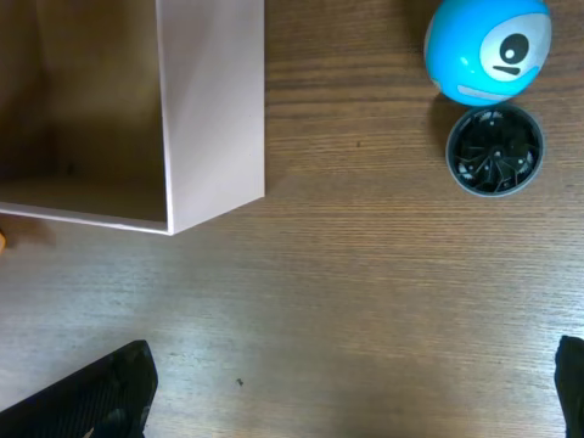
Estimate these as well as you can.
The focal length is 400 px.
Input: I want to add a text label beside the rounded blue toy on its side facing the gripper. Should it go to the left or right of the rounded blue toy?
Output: left
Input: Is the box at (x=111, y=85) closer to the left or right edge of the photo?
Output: left
